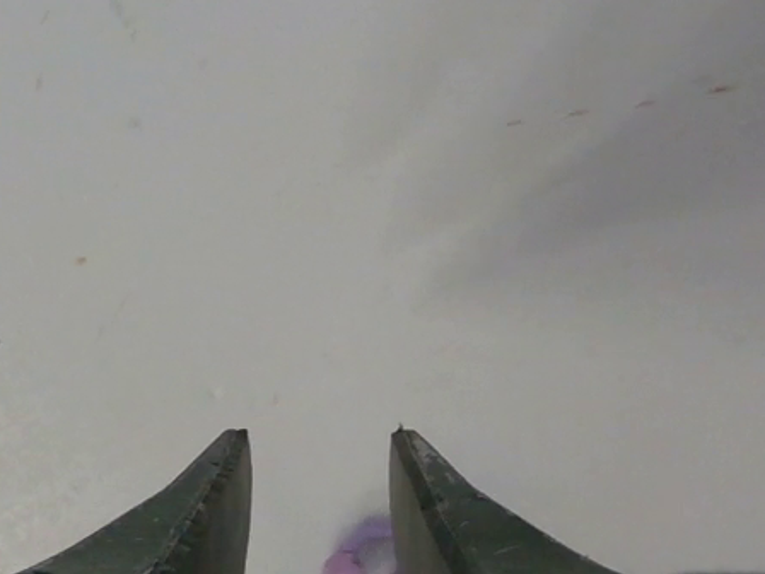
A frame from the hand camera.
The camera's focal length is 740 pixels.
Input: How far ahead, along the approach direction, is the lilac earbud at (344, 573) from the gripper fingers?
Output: 5 millimetres.
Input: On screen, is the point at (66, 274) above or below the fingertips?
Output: Above.
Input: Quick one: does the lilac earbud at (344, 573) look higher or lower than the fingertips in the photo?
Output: Lower.
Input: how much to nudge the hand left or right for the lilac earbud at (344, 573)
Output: 7 millimetres to the right.
